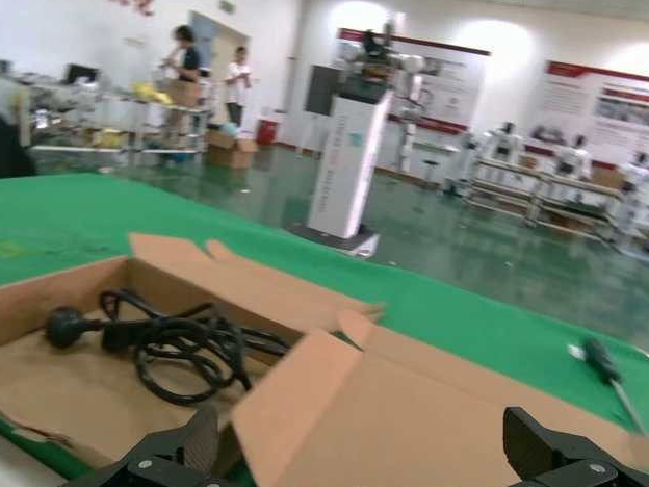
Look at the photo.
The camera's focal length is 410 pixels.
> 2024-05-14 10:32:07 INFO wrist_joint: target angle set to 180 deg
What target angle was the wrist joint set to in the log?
180 deg
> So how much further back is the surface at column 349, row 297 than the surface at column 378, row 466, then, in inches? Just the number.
13.4
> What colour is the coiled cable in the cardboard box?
Black
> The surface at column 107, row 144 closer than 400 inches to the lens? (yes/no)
yes
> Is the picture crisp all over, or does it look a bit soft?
It looks a bit soft and blurry, especially in the background.
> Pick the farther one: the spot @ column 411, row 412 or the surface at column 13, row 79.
surface at column 13, row 79
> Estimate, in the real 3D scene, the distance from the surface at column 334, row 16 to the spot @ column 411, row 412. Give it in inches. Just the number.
291.8
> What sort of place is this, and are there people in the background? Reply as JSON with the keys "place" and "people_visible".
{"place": "indoor robotics lab or workshop", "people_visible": true}
